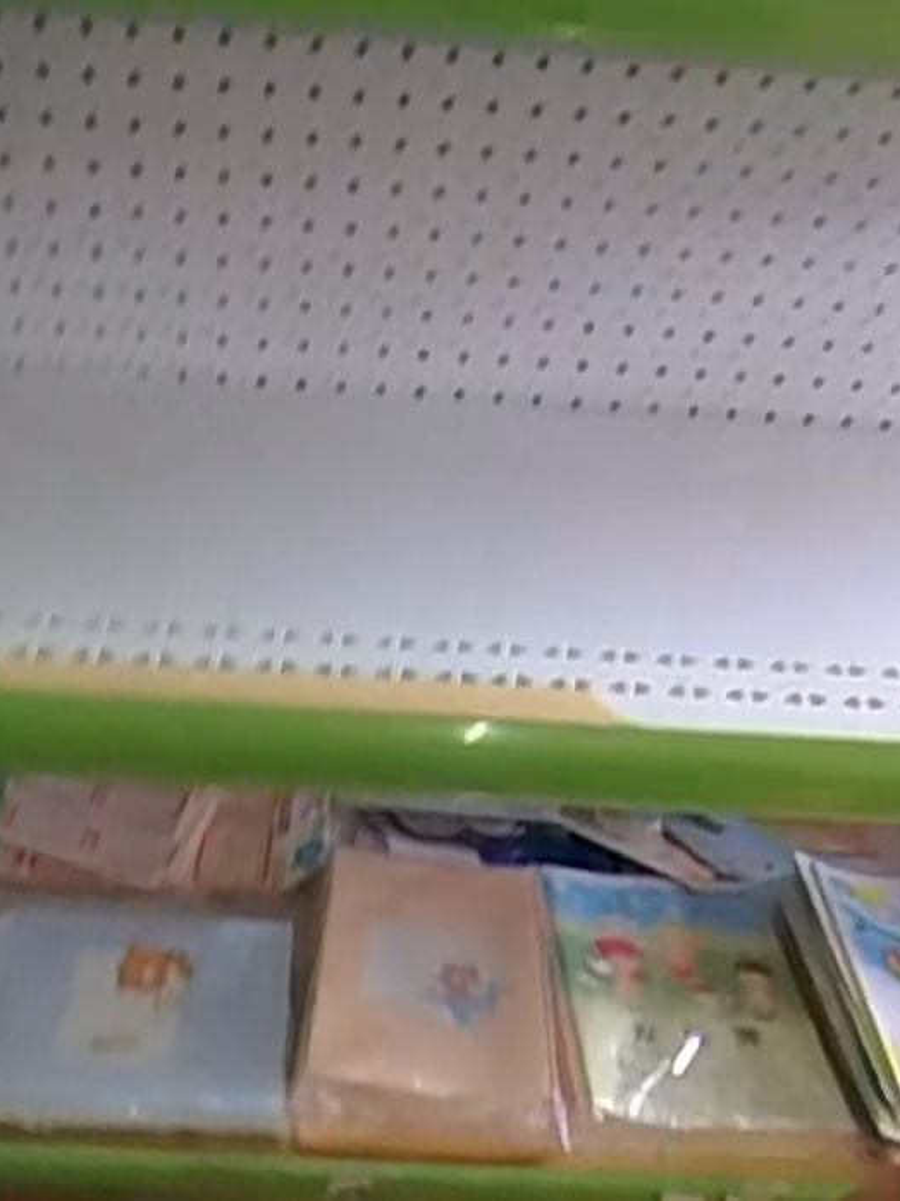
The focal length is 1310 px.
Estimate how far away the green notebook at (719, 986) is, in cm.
74.4
